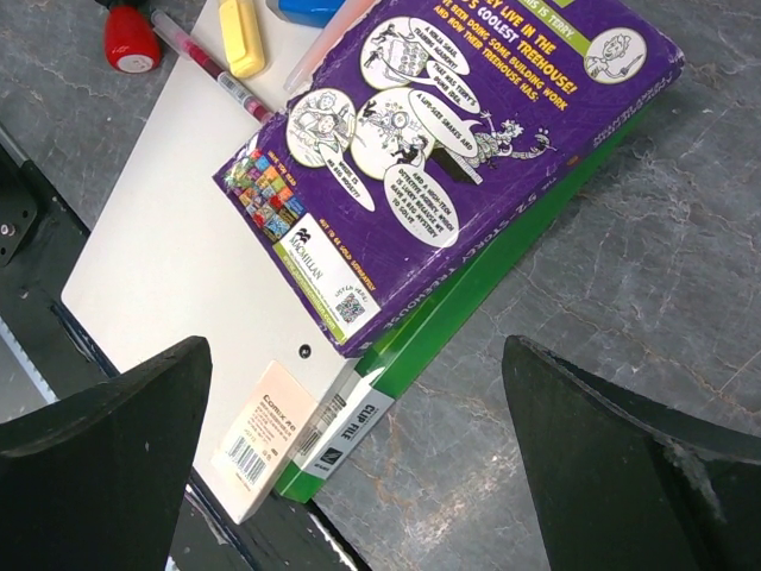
A robot must reject the incorrect claim about distance to the camera. Which does it reject: the red pen at (169, 30) is nearer or the purple book at (470, 92) is nearer?
the red pen is nearer
In pixel coordinates, is x of the red pen at (169, 30) minus x of the purple book at (470, 92) negative or positive?
negative
Always grabbing the leftmost remaining item in view, which of the purple book at (470, 92) or the red pen at (169, 30) gets picked second?
the purple book
Moving the red pen at (169, 30) and the purple book at (470, 92) only sideways so that one eclipses the other as seen from the camera, which gets eclipsed, the red pen at (169, 30) or the purple book at (470, 92)?
the red pen
If a rail moved the gripper sideways until it reached the yellow highlighter at (243, 50), would it carry the gripper left or right in the camera image?
left
